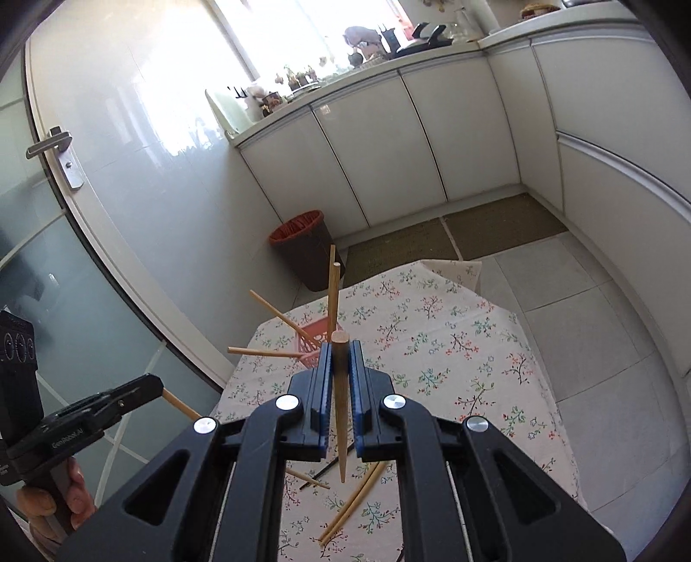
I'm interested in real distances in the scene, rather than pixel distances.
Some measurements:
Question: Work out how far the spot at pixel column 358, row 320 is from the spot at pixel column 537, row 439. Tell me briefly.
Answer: roughly 39.9 centimeters

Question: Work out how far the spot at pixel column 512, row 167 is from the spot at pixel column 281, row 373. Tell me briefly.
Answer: roughly 125.5 centimeters

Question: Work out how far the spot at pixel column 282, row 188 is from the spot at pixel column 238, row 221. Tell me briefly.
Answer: roughly 31.5 centimeters

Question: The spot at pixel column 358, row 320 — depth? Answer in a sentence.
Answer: The spot at pixel column 358, row 320 sits about 54.0 centimeters away.

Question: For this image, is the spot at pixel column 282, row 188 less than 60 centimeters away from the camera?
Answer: No.

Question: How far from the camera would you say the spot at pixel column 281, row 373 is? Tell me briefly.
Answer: 52.5 centimeters, roughly.

